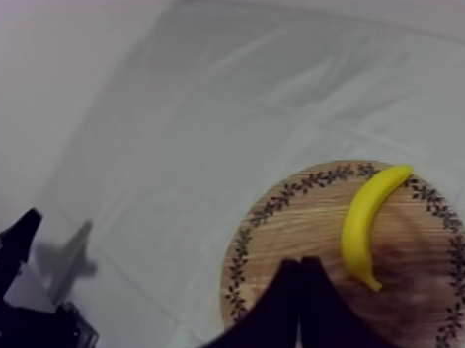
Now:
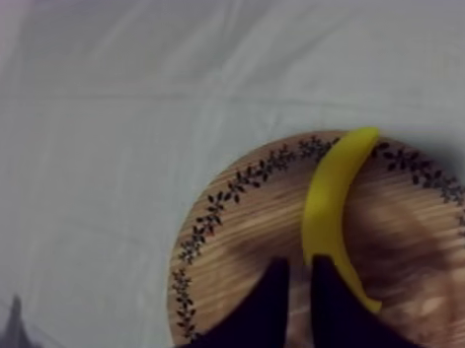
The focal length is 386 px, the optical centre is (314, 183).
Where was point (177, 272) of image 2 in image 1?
[243, 230]
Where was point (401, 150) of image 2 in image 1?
[424, 187]
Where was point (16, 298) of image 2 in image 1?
[88, 222]
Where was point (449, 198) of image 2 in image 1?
[448, 226]
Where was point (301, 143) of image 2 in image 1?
[360, 166]
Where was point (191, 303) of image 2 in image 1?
[246, 254]
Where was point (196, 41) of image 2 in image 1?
[304, 78]
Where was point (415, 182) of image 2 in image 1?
[428, 210]
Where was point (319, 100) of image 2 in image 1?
[379, 142]
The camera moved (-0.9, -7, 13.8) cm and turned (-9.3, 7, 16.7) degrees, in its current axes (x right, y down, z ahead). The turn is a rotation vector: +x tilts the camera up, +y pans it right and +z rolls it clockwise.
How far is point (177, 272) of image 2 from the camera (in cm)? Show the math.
Match in image 1: (243, 230)
Lens distortion: too large to triangulate
Depth by eye ≈ 34.2 cm
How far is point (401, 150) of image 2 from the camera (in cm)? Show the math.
Match in image 1: (424, 187)
Lens distortion: small
Without the rotation = (424, 187) rotated by (9.3, -7, -16.7) degrees = (364, 100)
Shift in y = 100 - 150 = -50 px
Pixels from centre = 100 - 183 = -83 px
Depth = (focal length · move down - pixels from centre · move ahead) / shift = (386 · (-7) - (-83) · 13.8) / (-50) = (-2702 - (-1145.4)) / (-50) = -1556.6 / (-50) = 31.1 cm
